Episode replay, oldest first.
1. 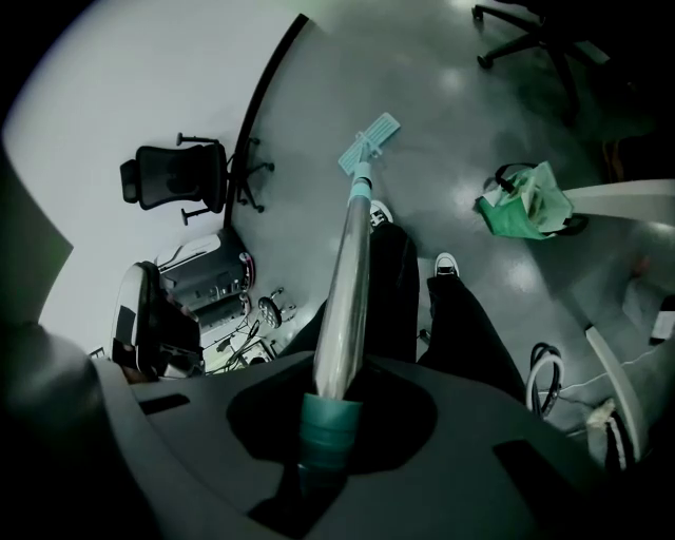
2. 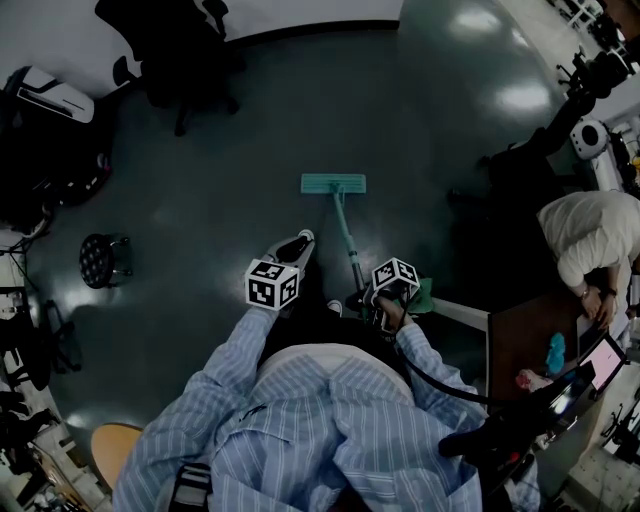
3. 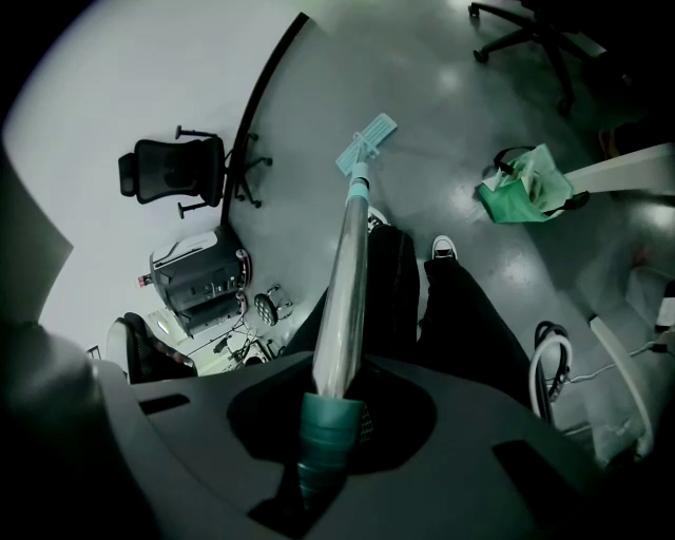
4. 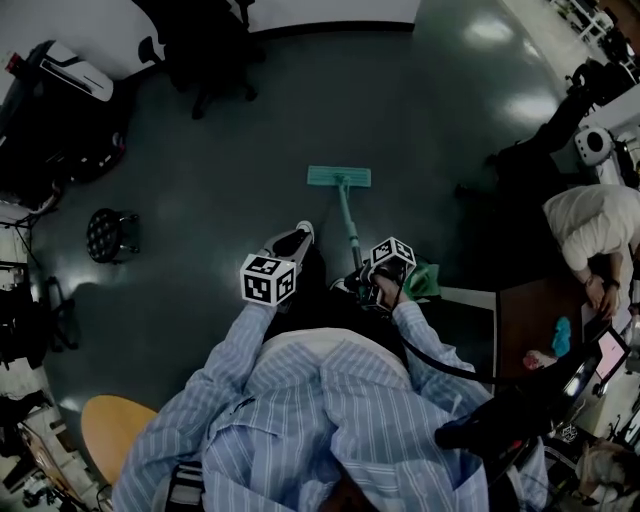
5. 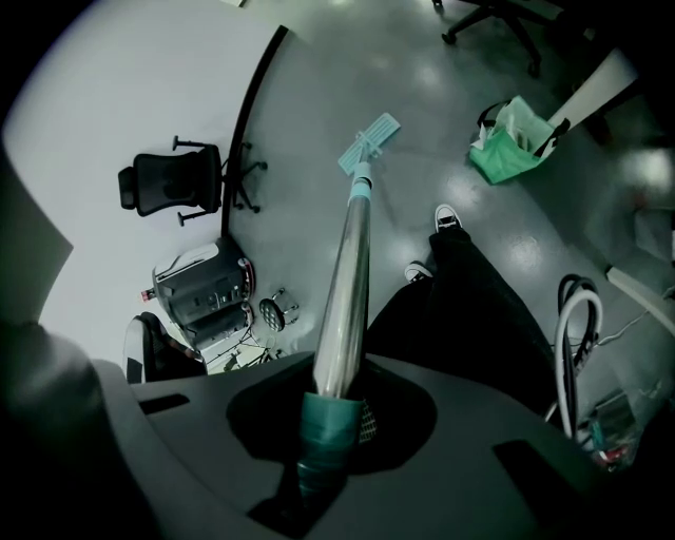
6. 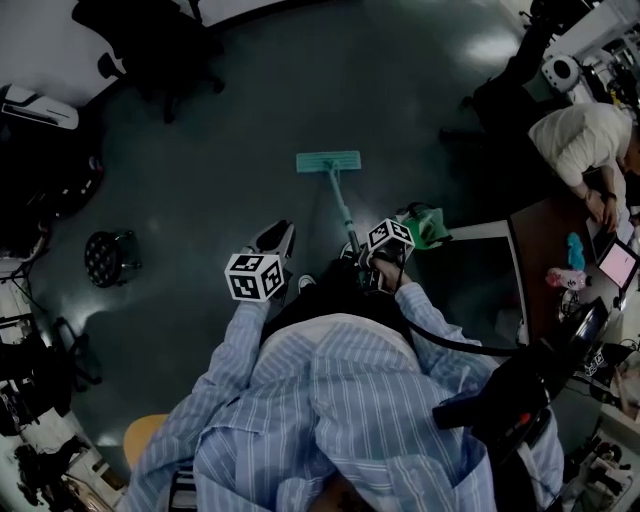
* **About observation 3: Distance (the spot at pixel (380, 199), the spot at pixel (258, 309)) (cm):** 147
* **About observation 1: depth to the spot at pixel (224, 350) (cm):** 246
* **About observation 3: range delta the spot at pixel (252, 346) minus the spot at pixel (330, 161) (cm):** 191
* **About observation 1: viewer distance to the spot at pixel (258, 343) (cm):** 277
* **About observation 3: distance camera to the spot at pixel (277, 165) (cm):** 106
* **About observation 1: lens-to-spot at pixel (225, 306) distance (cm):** 212
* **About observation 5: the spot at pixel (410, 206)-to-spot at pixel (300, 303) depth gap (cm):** 75
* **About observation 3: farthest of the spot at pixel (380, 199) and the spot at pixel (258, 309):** spot at pixel (258, 309)
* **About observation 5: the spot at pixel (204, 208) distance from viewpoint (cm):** 107
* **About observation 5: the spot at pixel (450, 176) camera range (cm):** 53
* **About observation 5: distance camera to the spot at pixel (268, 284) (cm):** 165
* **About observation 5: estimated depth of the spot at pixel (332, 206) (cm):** 90
